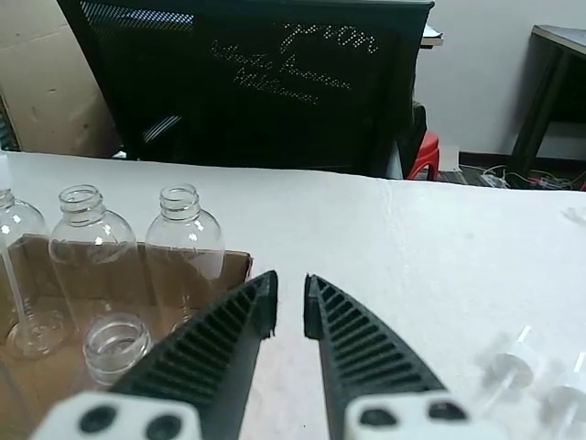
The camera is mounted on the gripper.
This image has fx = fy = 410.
the point at (425, 64) depth value	221cm.
distance to the point at (483, 32) minus distance to the point at (119, 412)	204cm.
the point at (104, 201) distance from lens	41cm.
distance the point at (473, 385) to the point at (104, 201)	36cm.
distant one of the point at (389, 171), the point at (473, 385)	The point at (389, 171).
sensor-to-point at (170, 159) distance	72cm.
the point at (425, 64) ↔ the point at (483, 32) distance	31cm.
